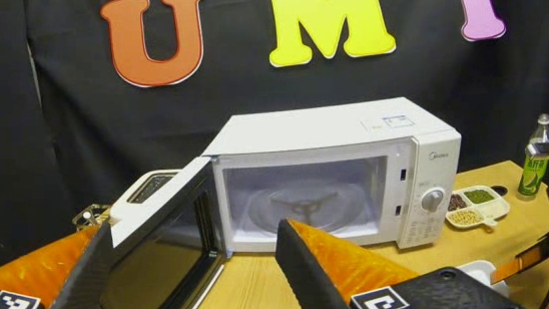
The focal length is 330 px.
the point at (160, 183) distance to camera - 56 cm
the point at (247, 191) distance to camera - 64 cm
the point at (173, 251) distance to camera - 39 cm
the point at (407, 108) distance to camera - 57 cm
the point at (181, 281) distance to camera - 43 cm
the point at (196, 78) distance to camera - 78 cm
